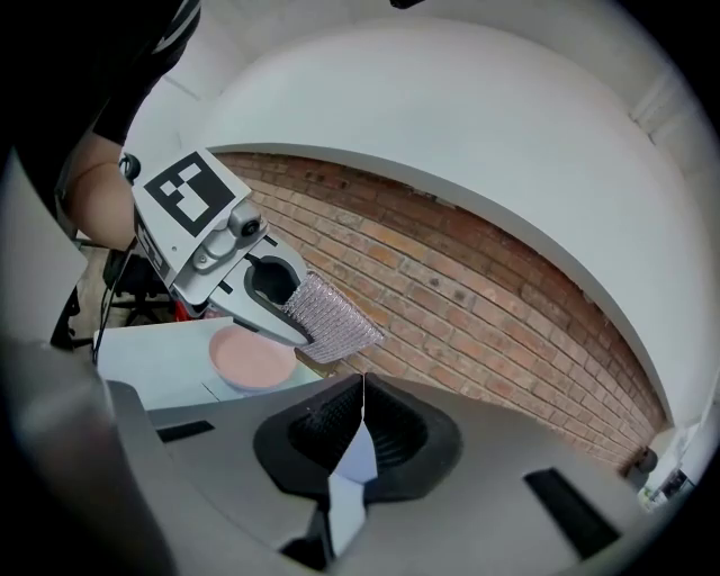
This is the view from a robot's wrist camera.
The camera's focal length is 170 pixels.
direct distance the spot at (408, 302)–the pink plate at pixel (253, 361): 0.491m.
distance camera to the pink plate at pixel (253, 361): 0.419m.
real distance the scrubber at pixel (330, 317) to the spot at (262, 268): 0.088m.
camera distance difference the spot at (347, 264) vs the spot at (350, 395): 0.479m.
